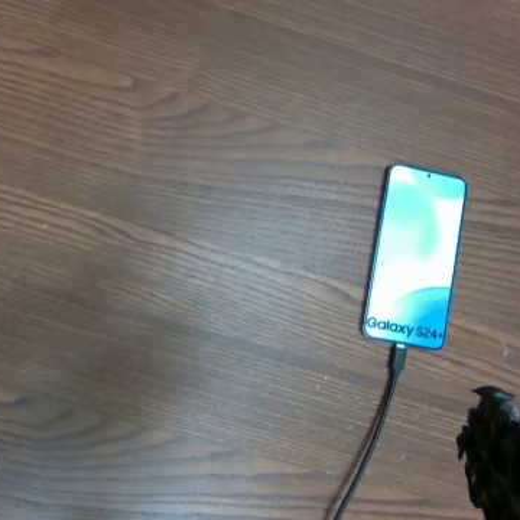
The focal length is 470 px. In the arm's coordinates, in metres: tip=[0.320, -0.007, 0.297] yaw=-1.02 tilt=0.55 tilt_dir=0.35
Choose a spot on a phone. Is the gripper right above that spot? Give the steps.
Phone: pixel (410, 280)
Where the gripper would land: (165, 329)
Error right in the picture ≈ 0.213 m
Error up in the picture ≈ 0.044 m
Picture right, in the arm's axes = (cos(yaw), sin(yaw)) = (cos(-1.02), sin(-1.02)) = (0.523, -0.852)
Picture up, in the arm's axes = (-sin(yaw), cos(yaw)) = (0.852, 0.523)
Move = error right × picture right + error up × picture up = 0.213 × (0.523, -0.852) + 0.044 × (0.852, 0.523) = (0.149, -0.158) m
Goal = tip + move = (0.320, -0.007) + (0.149, -0.158) = (0.469, -0.165) m
Length of the move = √(0.149² + (-0.158)²) = 0.217 m
Lined up (within 0.02 m)? 0.217 ≥ 0.02, so no
